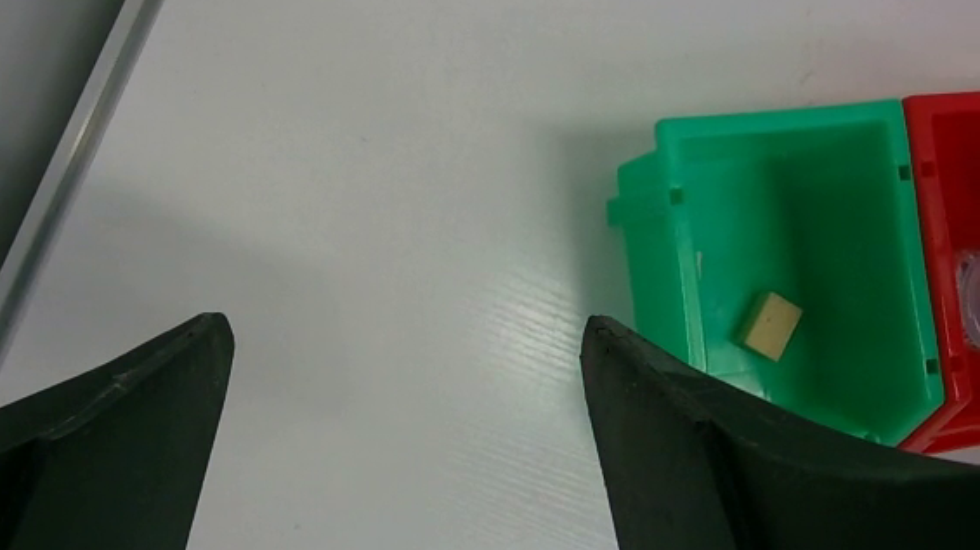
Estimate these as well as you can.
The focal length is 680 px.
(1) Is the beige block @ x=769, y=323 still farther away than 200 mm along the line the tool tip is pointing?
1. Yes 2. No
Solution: 2. No
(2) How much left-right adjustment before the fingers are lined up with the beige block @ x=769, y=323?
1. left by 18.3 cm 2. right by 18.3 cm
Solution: 2. right by 18.3 cm
